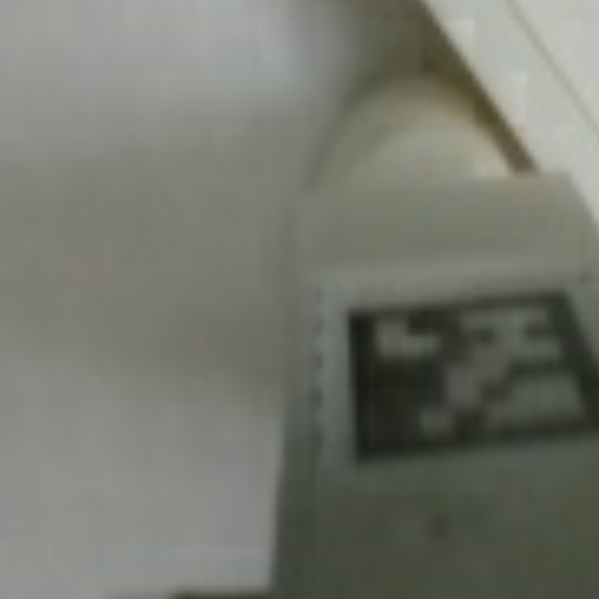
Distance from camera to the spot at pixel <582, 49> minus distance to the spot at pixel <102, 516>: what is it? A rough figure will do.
Looks like -36 millimeters.
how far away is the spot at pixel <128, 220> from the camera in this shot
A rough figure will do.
Somewhere near 153 millimeters.
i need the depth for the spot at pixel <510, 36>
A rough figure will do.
The camera is 123 millimeters from the spot at pixel <510, 36>.
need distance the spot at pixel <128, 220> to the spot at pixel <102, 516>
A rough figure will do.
Looks like 25 millimeters.
